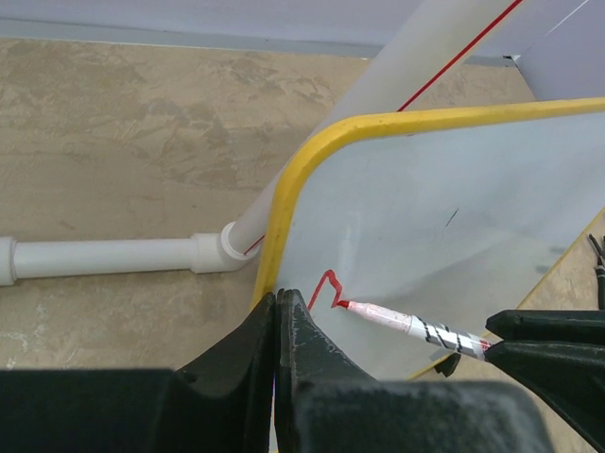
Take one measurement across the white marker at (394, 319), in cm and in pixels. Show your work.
True span: about 6.7 cm
Opposite edges: (340, 301), (484, 349)
Apparent span = sqrt((484 - 340)^2 + (349 - 301)^2) = 152 px
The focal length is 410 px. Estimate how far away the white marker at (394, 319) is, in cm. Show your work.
Depth = focal length * true span / apparent span = 410 * 6.7 / 152 = 18.1 cm
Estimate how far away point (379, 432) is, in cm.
3.2
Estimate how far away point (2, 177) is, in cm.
31.2
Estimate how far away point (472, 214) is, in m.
0.204
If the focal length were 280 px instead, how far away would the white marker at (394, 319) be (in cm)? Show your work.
Depth = focal length * true span / apparent span = 280 * 6.7 / 152 = 12.3 cm
